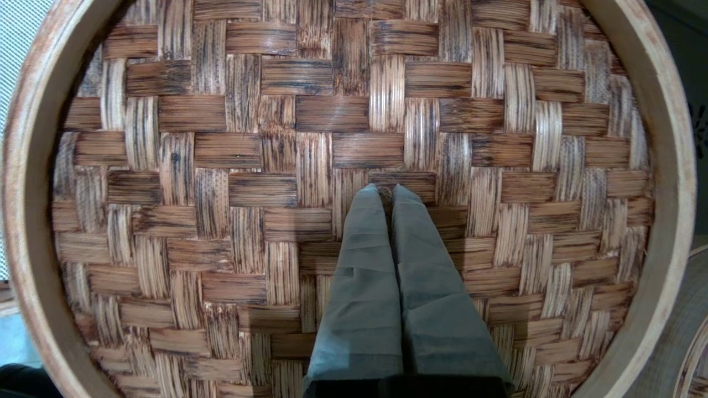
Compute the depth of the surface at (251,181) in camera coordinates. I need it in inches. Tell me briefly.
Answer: The surface at (251,181) sits 4.8 in from the camera.
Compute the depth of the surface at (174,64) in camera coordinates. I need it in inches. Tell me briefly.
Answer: The surface at (174,64) sits 4.7 in from the camera.
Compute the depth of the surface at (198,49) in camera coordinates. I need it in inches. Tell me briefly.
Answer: The surface at (198,49) sits 4.7 in from the camera.
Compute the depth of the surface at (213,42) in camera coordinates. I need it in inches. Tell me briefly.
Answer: The surface at (213,42) sits 4.6 in from the camera.
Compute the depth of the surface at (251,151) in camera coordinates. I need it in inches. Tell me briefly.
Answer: The surface at (251,151) sits 4.8 in from the camera.
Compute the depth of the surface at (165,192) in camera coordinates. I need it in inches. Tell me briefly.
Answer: The surface at (165,192) sits 4.8 in from the camera.
